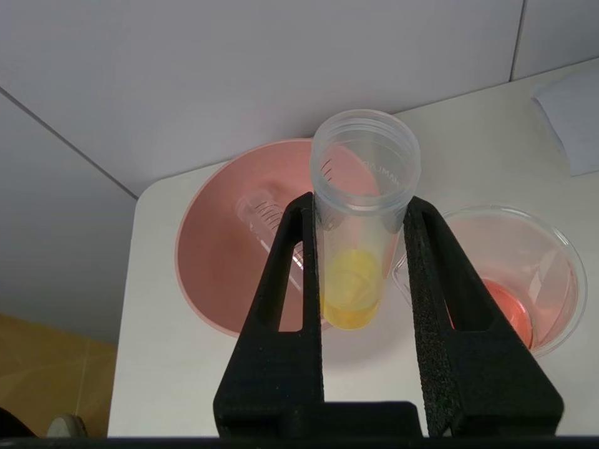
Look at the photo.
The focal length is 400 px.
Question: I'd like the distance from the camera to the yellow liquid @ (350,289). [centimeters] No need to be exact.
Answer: 14 centimeters

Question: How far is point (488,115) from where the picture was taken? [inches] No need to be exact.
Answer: 14 inches

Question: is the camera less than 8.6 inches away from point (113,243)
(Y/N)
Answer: N

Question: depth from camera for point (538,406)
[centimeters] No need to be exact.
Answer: 6 centimeters

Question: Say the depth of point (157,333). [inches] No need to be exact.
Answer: 14 inches

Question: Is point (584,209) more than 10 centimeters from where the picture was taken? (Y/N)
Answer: Y

